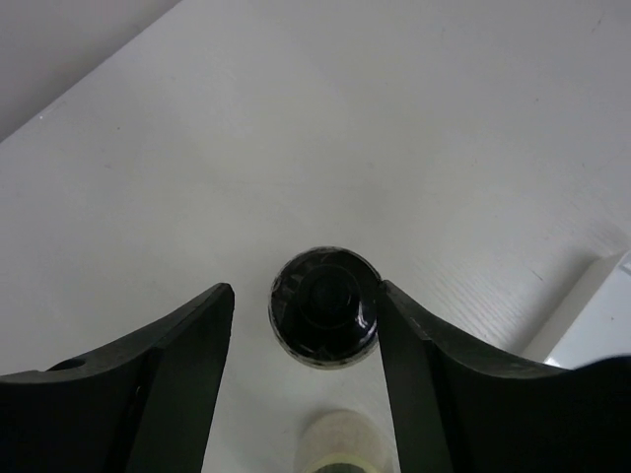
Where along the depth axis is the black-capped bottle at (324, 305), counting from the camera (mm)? About 163 millimetres.
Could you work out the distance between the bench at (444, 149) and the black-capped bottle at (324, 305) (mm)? About 204 millimetres.
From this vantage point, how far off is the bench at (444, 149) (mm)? About 311 millimetres.
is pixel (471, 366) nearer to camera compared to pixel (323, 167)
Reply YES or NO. YES.
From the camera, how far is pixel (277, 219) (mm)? About 305 millimetres.
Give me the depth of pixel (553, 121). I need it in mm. About 312 millimetres.
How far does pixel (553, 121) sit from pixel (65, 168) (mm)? About 408 millimetres.
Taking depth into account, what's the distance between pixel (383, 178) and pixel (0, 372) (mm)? About 327 millimetres.
